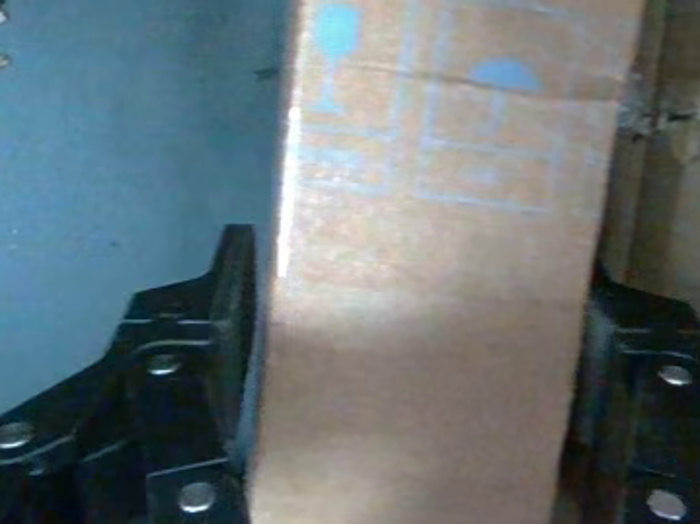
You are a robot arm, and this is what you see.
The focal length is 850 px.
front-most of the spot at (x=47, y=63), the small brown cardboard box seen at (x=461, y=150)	The small brown cardboard box seen at (x=461, y=150).
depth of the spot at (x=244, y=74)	0.273 m.
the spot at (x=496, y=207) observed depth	0.128 m.
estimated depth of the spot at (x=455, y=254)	0.129 m.
